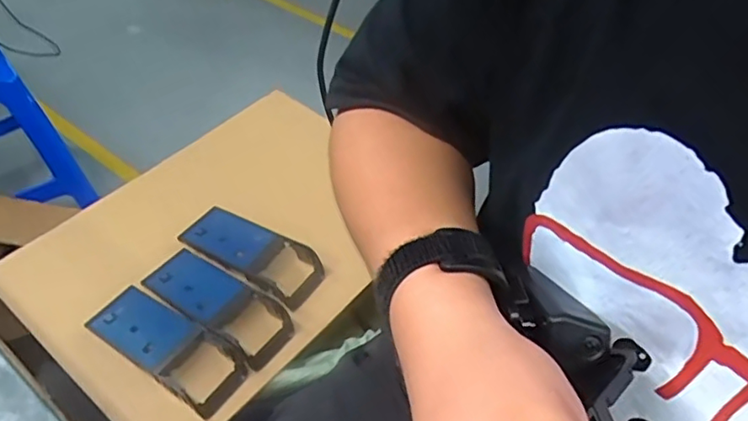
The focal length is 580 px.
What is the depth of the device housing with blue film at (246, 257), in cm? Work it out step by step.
Edges: (201, 216), (315, 288)
Real size ≈ 19.0 cm
Size in the image = √((315 − 201)² + (288 − 216)²) = 135 px
Distance = focal length × real size / size in the image = 580 × 19.0 / 135 = 81.6 cm
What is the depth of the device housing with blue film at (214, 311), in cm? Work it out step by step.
Edges: (168, 260), (282, 347)
Real size ≈ 18.7 cm
Size in the image = √((282 − 168)² + (347 − 260)²) = 143 px
Distance = focal length × real size / size in the image = 580 × 18.7 / 143 = 75.8 cm
